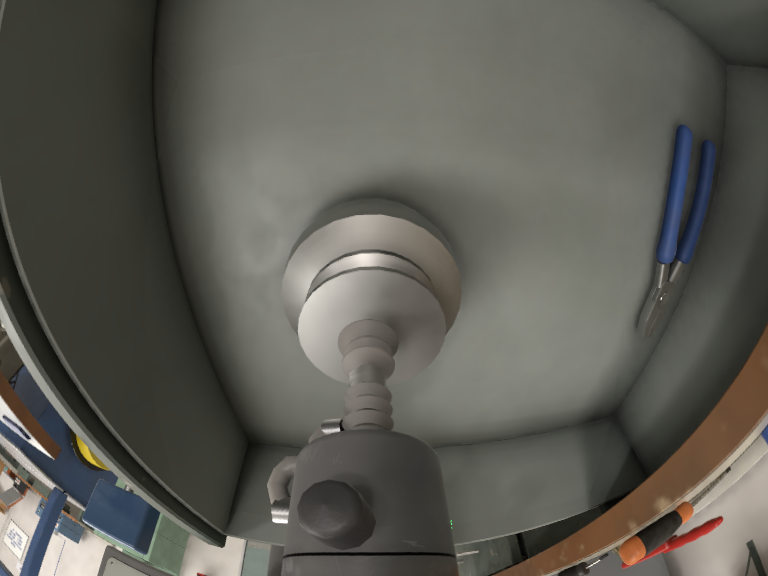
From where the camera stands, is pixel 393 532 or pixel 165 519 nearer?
pixel 393 532

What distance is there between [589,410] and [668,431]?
96 millimetres

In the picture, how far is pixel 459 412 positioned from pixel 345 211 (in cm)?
19.1

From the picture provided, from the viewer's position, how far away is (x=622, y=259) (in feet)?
0.554

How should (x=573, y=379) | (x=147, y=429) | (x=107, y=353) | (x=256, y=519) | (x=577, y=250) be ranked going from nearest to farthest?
(x=107, y=353)
(x=147, y=429)
(x=577, y=250)
(x=256, y=519)
(x=573, y=379)

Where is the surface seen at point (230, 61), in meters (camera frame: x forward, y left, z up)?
(0.107, 0.075, 0.111)

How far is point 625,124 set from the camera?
124 millimetres

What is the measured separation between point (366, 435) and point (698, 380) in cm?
30.3

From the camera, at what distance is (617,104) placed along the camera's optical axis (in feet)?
0.387

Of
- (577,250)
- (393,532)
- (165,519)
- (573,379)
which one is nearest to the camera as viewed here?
(393,532)

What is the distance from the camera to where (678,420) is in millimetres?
172

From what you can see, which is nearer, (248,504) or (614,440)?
(248,504)

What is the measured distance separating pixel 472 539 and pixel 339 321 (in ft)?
0.707

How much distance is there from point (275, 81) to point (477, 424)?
29.0 cm

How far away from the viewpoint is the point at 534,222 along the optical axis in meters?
0.156

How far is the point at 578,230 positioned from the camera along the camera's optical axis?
0.158m

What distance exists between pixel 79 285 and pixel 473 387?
0.824ft

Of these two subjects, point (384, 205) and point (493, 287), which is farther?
point (493, 287)

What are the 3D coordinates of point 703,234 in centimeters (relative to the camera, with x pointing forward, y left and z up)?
(15.8, -28.1, 4.7)

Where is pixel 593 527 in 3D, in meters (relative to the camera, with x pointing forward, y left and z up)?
(0.160, -0.181, -0.207)

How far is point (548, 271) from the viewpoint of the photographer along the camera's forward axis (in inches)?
6.76

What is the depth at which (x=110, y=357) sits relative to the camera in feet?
0.320

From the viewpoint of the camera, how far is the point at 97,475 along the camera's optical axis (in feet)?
2.414
